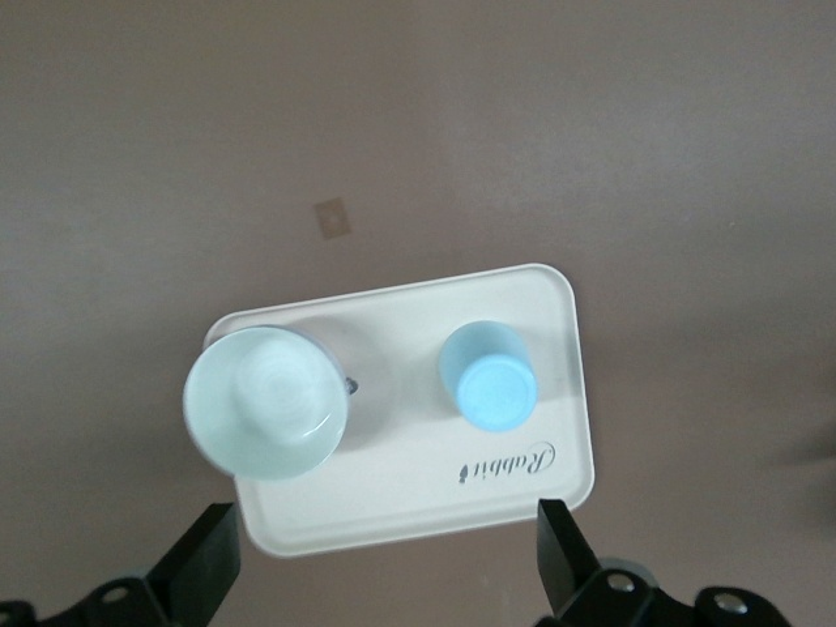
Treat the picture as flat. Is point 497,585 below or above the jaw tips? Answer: below
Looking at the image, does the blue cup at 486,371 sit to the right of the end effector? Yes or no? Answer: yes
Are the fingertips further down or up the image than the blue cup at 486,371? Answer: down
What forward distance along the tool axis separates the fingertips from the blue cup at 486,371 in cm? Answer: 18.0 centimeters
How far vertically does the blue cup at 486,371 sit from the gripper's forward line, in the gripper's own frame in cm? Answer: up by 1.1 centimeters
